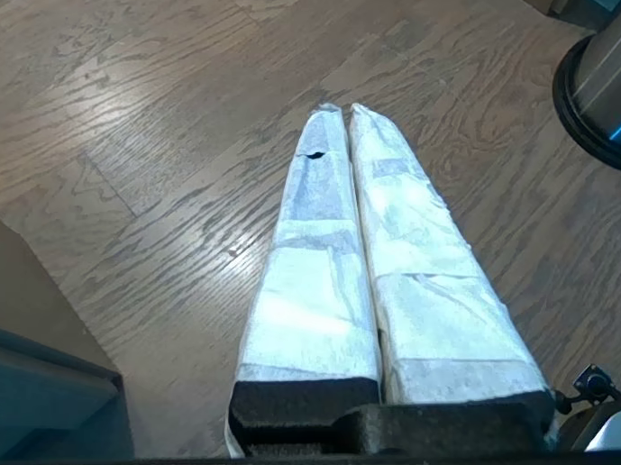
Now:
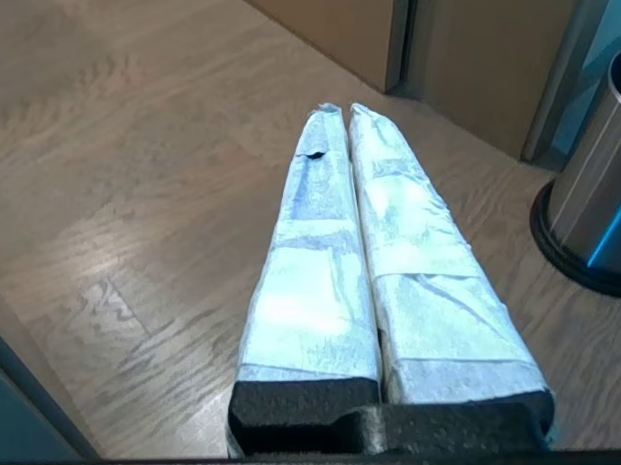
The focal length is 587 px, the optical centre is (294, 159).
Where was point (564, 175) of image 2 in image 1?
[602, 36]
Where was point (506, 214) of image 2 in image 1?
[526, 79]
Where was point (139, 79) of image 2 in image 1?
out of view
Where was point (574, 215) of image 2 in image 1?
[603, 83]
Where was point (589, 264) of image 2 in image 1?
[612, 138]
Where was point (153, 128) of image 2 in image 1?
out of view
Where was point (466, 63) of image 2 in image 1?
out of view
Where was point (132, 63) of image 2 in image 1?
out of view
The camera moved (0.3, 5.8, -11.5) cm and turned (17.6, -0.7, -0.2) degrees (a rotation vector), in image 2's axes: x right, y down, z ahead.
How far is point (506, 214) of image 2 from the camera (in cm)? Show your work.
Same point in image 1: (526, 79)
Lens distortion: small
Corrected for the turn = (526, 79) rotated by (-17.6, 0.7, 0.2) degrees = (536, 262)
Shift in y = 262 - 214 = 48 px
Pixels from centre = 262 - 159 = 103 px
Depth = (focal length * move down - pixels from centre * move ahead) / shift = (587 * 5.8 - 103 * (-11.5)) / 48 = (3404.6 - (-1184.5)) / 48 = 4589.1 / 48 = 95.6 cm
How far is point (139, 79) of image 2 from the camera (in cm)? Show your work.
Same point in image 1: out of view, so can't triangulate
Estimated depth ~ 125.6 cm
